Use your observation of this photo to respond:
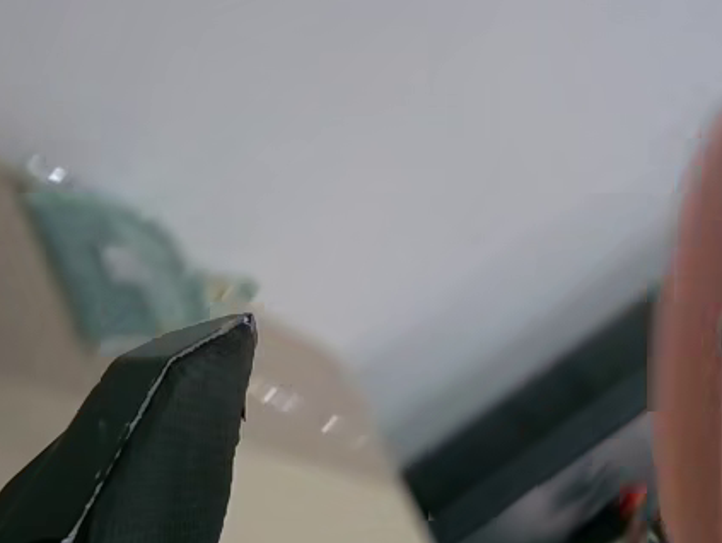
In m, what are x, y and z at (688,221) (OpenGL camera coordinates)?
(0.083, 0.013, -0.163)

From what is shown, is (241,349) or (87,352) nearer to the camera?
(241,349)

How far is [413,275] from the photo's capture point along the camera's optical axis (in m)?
0.816

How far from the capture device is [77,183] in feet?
1.766

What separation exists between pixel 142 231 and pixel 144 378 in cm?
53.3

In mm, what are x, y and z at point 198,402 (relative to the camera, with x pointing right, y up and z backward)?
(-19, -16, -82)

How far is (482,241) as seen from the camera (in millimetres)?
826

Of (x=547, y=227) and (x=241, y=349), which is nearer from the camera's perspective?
(x=241, y=349)

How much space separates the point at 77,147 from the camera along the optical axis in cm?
51.7

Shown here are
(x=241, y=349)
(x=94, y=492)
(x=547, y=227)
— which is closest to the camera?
(x=94, y=492)

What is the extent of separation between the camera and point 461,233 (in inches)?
31.39

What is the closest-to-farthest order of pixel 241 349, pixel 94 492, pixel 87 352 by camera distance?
1. pixel 94 492
2. pixel 241 349
3. pixel 87 352

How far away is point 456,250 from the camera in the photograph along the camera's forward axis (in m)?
0.816

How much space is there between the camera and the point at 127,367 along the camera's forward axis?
7.6cm

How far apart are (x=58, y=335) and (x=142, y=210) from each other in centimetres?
16.5

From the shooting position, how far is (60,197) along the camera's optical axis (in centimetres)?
53.3

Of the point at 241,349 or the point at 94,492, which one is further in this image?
the point at 241,349

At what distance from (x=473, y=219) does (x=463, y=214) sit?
0.021 meters

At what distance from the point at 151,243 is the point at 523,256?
19.57 inches

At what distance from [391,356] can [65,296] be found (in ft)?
1.692

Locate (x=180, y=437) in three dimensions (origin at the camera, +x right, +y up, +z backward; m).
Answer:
(-0.019, -0.018, -0.075)

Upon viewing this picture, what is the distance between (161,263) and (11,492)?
52.5cm

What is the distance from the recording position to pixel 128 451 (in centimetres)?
6.5
